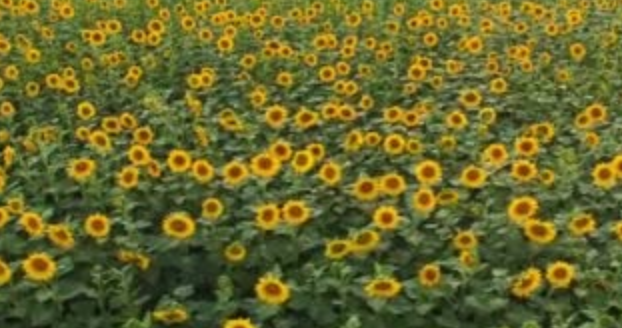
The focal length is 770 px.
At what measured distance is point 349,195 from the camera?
4303mm

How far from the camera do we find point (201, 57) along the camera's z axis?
6715 millimetres

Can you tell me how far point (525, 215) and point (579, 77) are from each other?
2.89 meters

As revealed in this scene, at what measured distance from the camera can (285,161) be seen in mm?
4608

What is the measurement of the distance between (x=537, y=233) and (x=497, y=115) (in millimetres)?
2201

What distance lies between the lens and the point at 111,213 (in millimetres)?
4274

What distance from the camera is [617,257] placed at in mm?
3652

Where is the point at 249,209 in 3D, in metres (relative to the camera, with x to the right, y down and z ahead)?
(-0.33, 0.24, 4.03)

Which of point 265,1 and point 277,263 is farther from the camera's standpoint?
point 265,1

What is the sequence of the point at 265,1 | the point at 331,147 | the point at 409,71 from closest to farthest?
the point at 331,147, the point at 409,71, the point at 265,1

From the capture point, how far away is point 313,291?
11.5ft

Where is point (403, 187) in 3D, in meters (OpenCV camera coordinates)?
(0.49, 0.12, 4.12)

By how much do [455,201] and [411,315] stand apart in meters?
0.81

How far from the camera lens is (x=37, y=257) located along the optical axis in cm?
341

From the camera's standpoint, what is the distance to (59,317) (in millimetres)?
3466

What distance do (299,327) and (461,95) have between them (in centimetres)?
273

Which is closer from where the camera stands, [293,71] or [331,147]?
[331,147]

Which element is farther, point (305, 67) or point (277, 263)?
point (305, 67)

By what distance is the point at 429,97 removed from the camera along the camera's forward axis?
598cm

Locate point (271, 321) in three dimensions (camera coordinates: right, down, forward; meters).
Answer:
(-0.19, 0.74, 3.61)

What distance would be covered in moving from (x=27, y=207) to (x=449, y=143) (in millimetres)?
2529

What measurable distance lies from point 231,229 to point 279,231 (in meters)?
0.28

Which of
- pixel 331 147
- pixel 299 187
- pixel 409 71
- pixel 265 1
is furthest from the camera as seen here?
pixel 265 1
